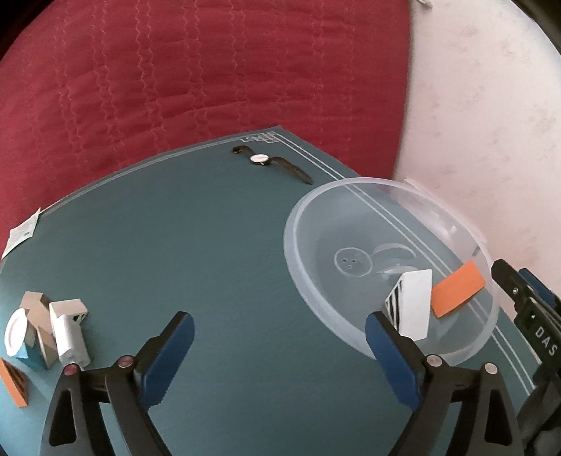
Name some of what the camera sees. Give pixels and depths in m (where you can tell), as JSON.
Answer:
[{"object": "clear plastic bowl", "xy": [390, 270]}, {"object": "white box", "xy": [412, 304], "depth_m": 0.145}, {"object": "green mat", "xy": [214, 256], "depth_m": 0.216}, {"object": "separate orange box", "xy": [11, 381]}, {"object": "wristwatch", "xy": [269, 161], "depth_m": 0.359}]

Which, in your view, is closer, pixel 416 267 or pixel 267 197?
pixel 416 267

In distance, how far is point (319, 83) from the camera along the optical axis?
19.70 inches

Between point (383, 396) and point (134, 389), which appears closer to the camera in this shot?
point (134, 389)

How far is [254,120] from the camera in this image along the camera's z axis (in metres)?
0.502

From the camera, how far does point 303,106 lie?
0.526m

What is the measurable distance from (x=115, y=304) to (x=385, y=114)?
2.725 ft

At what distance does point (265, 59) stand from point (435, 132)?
59.4 centimetres

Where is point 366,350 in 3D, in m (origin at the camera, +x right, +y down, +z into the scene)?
(0.052, 0.073, 0.115)

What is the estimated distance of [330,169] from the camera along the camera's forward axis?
35.5cm

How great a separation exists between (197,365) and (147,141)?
1.534ft

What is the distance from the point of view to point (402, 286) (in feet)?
0.487

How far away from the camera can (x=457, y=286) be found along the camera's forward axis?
0.157m

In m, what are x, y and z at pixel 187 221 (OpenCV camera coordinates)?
(-0.112, -0.010, 0.259)

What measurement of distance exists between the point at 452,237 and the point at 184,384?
31.3 centimetres

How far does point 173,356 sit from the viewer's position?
0.076 metres

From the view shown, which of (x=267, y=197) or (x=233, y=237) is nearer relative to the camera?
(x=233, y=237)

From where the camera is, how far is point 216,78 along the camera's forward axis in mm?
405
